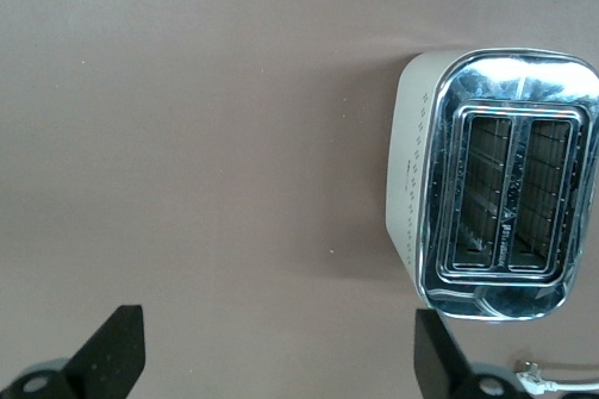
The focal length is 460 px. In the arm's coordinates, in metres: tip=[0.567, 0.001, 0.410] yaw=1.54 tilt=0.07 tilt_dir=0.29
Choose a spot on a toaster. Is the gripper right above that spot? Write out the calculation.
Toaster: pixel (499, 128)
Spot straight below the gripper: (294, 140)
Gap right in the image ≈ 0.184 m
Gap up in the image ≈ 0.033 m
Image right, in the arm's axes = (cos(yaw), sin(yaw)) = (cos(1.54), sin(1.54)) = (0.031, 1.000)
Image up, in the arm's axes = (-sin(yaw), cos(yaw)) = (-1.000, 0.031)
Move = gap right × image right + gap up × image up = 0.184 × (0.031, 1.000) + 0.033 × (-1.000, 0.031) = (-0.027, 0.185) m
Goal = tip + move = (0.567, 0.001) + (-0.027, 0.185) = (0.540, 0.186) m
Distance to move = √((-0.027)² + 0.185²) = 0.187 m
Lined up (within 0.02 m)? 0.187 ≥ 0.02, so no
